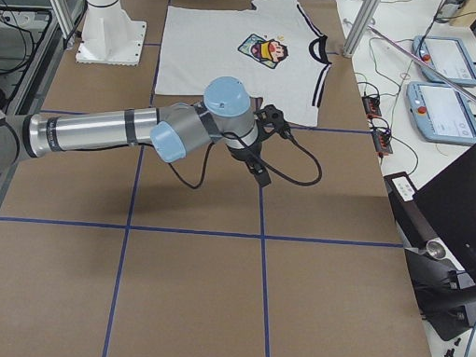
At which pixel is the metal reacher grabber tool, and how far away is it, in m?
(429, 67), 1.485 m
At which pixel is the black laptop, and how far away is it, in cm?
(449, 217), 90.3 cm
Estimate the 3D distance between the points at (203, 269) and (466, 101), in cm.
128.1
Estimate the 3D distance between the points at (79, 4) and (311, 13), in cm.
103.6
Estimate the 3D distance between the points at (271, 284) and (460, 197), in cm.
52.4
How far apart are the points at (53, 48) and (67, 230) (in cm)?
207.3
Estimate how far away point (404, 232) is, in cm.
110.1
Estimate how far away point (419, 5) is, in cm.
182.4
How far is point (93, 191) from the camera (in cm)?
108.9
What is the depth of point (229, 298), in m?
0.912
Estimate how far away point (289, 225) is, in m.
1.029
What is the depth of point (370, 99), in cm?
138.5
